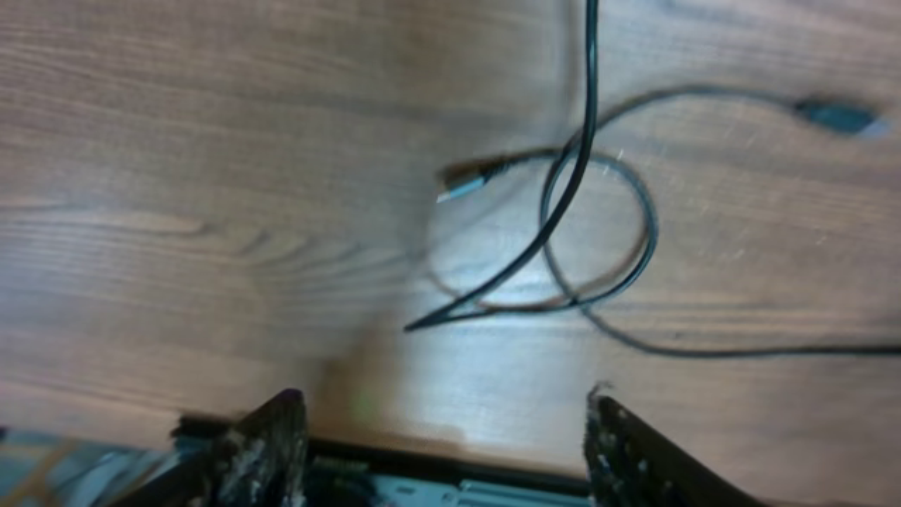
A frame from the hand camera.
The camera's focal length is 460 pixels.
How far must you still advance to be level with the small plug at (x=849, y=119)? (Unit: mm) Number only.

159

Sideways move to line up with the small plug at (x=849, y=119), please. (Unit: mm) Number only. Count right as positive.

196

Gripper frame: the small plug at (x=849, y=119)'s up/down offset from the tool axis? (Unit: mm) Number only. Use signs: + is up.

34

